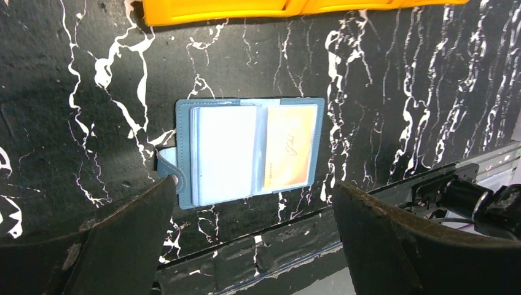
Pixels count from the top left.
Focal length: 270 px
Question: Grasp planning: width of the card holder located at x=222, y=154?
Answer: 9.9cm

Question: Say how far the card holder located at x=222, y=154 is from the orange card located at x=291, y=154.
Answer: 8.0cm

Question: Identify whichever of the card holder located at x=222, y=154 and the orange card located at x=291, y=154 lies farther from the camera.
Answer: The orange card

